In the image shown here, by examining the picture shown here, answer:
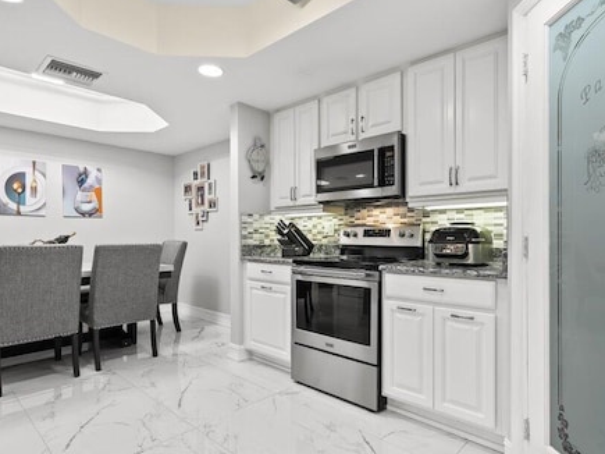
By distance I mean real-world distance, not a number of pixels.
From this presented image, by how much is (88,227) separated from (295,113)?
3201mm

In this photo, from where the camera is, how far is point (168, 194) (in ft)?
18.4

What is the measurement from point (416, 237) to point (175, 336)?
9.38 ft

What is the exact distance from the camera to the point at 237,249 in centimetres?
333

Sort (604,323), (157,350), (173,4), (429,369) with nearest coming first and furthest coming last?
1. (604,323)
2. (429,369)
3. (173,4)
4. (157,350)

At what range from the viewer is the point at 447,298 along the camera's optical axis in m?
1.96

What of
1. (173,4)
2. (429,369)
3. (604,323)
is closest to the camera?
(604,323)

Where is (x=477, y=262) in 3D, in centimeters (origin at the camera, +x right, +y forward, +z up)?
(100, 207, -20)

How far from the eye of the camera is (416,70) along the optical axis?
246 centimetres

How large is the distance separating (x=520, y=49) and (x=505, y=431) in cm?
180

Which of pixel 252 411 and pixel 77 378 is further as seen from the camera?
pixel 77 378

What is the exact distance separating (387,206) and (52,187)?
4008 mm

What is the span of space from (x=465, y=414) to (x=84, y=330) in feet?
11.6

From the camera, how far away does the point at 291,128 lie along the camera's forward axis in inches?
132

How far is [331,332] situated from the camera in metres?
2.53

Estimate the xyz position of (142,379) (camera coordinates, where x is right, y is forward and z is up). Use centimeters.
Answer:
(-120, 285, -115)

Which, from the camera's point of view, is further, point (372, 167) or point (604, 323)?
point (372, 167)

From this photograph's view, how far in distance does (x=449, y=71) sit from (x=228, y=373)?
2669 mm

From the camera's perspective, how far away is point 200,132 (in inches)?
174

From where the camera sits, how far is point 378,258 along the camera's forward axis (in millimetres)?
2769

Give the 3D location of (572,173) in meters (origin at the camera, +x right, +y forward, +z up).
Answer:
(1.03, 1.37, 0.20)

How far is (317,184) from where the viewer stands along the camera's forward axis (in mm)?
3032

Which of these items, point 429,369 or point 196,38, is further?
point 196,38
